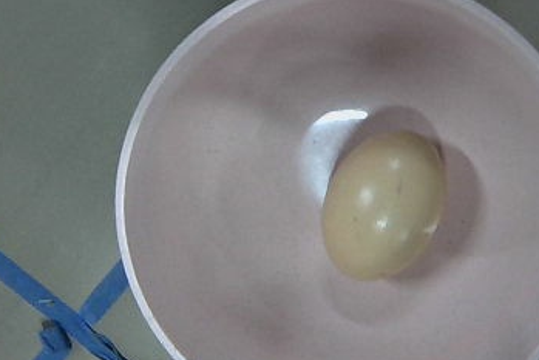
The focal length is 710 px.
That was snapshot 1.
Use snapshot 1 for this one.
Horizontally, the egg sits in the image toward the right.
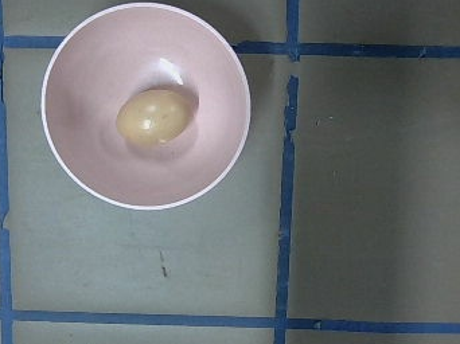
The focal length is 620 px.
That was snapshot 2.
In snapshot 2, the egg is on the left.
